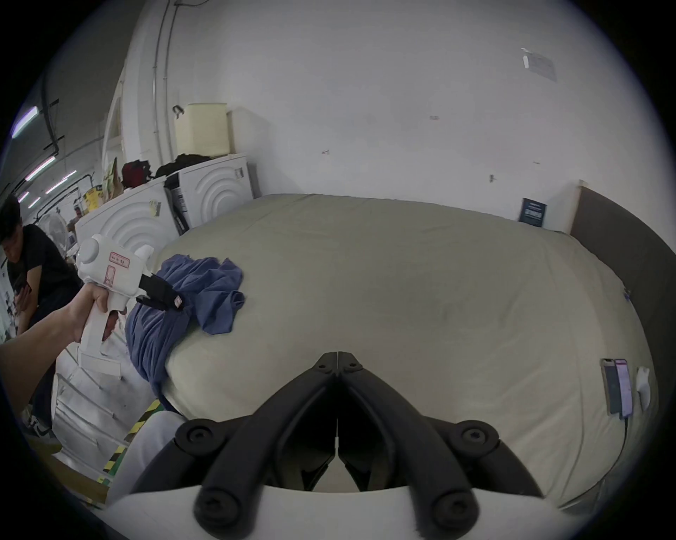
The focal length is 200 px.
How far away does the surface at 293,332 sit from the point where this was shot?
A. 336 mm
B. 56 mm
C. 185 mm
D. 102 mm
A. 336 mm
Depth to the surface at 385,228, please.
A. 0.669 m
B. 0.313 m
A. 0.669 m
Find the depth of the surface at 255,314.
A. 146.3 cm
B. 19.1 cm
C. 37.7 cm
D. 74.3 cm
C. 37.7 cm
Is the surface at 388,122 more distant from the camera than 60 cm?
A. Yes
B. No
A. Yes
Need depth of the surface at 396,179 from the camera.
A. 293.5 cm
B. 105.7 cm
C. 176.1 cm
B. 105.7 cm
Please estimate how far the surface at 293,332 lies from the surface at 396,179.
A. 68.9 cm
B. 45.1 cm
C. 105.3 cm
C. 105.3 cm
